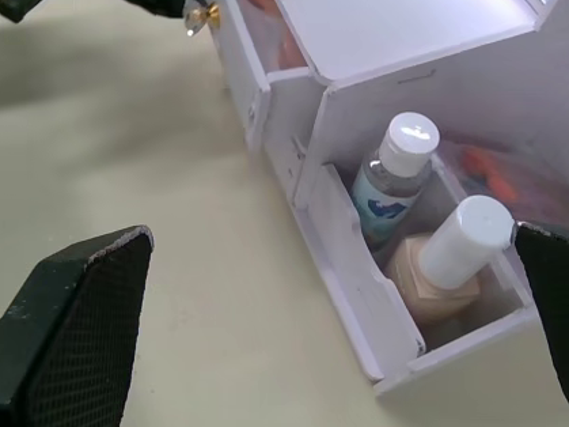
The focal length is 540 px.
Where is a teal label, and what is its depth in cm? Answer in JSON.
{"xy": [382, 211], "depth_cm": 26.5}
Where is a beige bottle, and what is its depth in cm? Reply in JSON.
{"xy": [432, 268], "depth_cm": 23.8}
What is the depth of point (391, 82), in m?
0.246
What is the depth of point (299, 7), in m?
0.254
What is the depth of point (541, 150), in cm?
36.0
